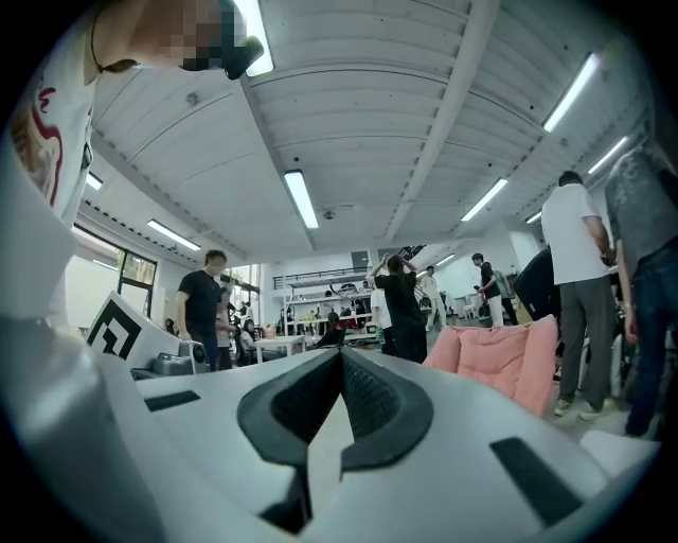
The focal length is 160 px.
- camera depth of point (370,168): 204 cm
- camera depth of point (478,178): 213 cm
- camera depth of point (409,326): 146 cm
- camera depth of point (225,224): 275 cm
